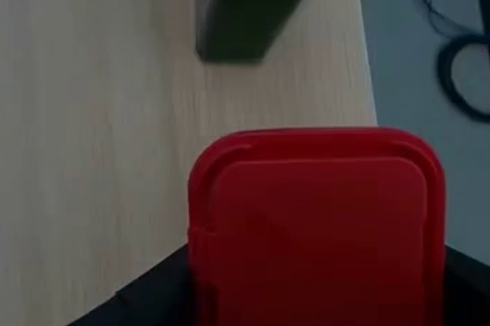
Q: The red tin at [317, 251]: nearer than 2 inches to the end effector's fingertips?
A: yes
